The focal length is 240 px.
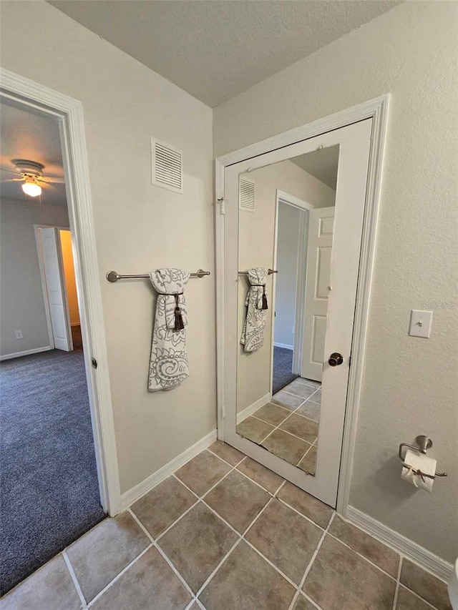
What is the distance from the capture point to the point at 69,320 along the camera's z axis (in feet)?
13.1

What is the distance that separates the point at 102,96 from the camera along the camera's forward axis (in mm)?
1150

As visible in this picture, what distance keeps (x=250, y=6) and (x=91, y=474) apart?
2698 millimetres

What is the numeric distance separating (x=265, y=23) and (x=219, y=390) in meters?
2.09

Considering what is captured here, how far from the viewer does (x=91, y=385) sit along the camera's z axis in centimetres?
126

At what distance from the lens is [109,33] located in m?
1.09

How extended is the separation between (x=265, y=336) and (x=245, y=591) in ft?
4.12

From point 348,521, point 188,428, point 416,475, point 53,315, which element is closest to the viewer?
point 416,475

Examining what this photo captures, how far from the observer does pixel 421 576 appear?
1.12 m

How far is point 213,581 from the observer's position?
3.59 feet

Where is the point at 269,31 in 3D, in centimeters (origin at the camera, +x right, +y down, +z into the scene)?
(18, -121, 108)

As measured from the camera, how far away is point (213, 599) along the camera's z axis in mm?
1036

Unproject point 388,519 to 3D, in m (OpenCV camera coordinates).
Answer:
(0.81, 1.09, 1.23)

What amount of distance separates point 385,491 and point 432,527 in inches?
7.9

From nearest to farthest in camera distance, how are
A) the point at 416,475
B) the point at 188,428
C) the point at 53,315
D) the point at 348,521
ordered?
the point at 416,475
the point at 348,521
the point at 188,428
the point at 53,315

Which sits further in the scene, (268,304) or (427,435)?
(268,304)

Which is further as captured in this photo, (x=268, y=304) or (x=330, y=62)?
(x=268, y=304)

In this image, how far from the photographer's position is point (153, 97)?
133 cm

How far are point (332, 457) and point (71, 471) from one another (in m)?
1.76

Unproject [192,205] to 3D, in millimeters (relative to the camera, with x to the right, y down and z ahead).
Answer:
(-239, -646, 1575)

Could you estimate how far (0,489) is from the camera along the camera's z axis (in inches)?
61.6

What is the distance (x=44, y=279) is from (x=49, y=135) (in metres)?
2.82

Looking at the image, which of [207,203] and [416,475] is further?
[207,203]
